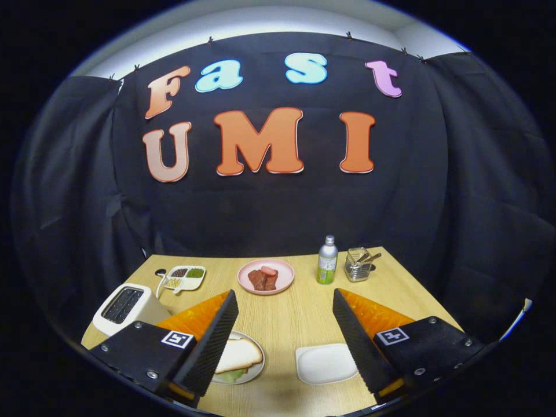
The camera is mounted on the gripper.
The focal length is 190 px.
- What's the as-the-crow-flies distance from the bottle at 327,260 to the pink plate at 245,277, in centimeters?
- around 30 cm
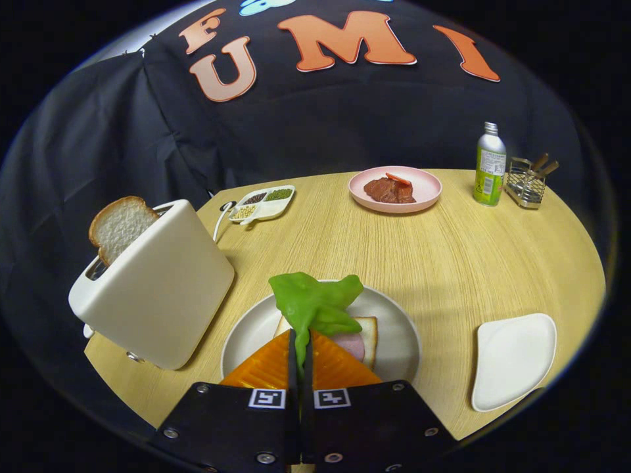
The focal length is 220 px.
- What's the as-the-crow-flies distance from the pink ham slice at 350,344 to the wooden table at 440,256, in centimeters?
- around 20 cm
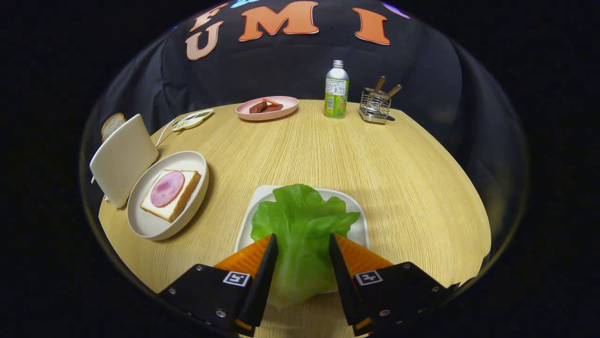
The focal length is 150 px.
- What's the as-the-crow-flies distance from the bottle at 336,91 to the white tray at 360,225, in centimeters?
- around 35 cm
